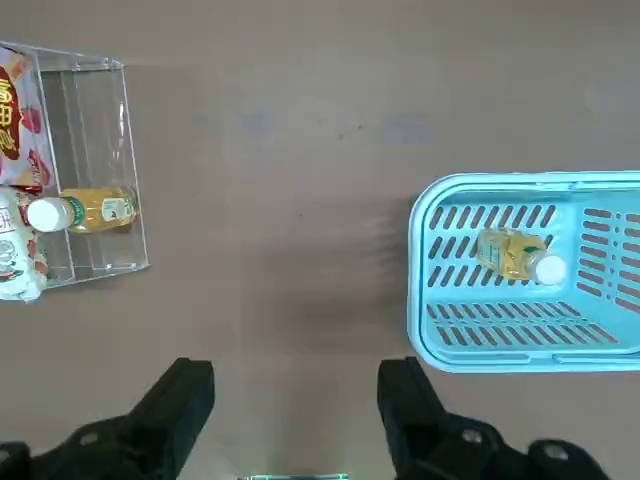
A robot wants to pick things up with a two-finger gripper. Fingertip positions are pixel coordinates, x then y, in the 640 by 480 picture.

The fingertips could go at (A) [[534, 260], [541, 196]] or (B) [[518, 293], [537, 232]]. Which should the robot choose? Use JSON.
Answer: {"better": "B", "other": "finger_hits_object"}

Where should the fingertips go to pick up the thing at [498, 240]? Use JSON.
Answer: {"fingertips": [[534, 295], [540, 232]]}

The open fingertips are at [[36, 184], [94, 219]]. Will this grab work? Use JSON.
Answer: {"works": true}

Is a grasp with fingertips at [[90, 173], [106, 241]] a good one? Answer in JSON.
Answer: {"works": false, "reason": "misses"}

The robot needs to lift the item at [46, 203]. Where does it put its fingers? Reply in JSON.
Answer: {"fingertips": [[58, 188], [71, 235]]}

